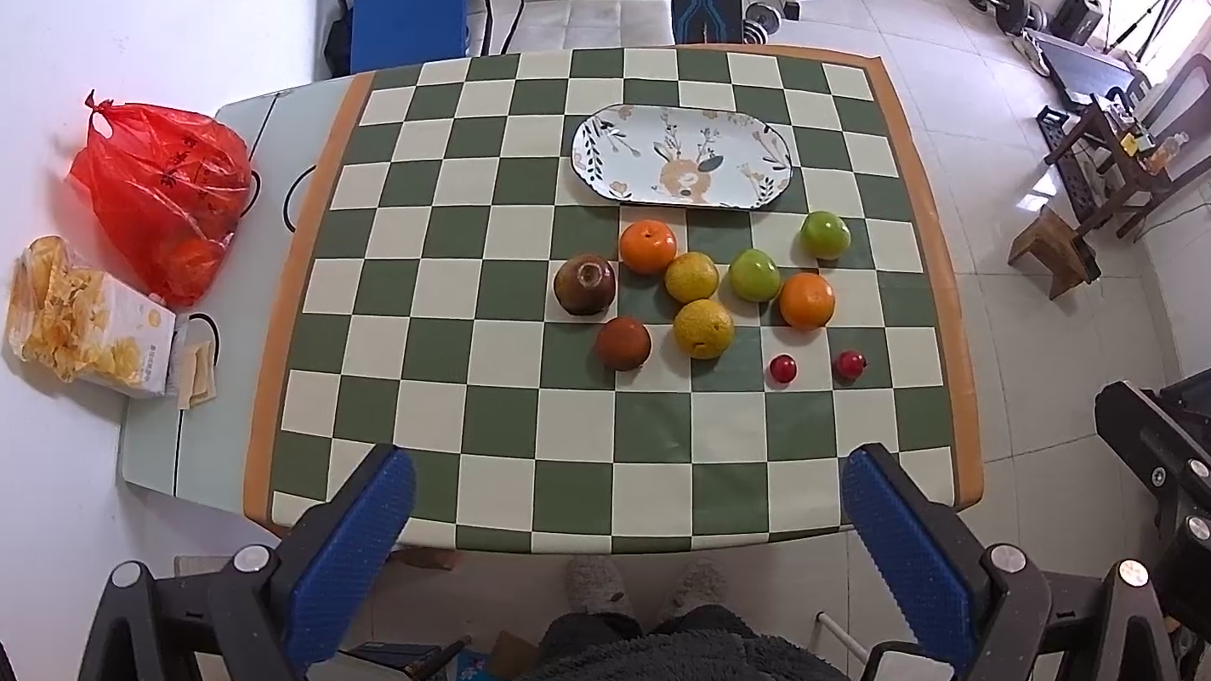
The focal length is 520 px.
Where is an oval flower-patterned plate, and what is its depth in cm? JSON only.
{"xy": [633, 153], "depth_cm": 64.9}
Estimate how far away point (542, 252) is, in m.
0.600
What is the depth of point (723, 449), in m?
0.514
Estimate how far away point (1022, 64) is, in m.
1.919
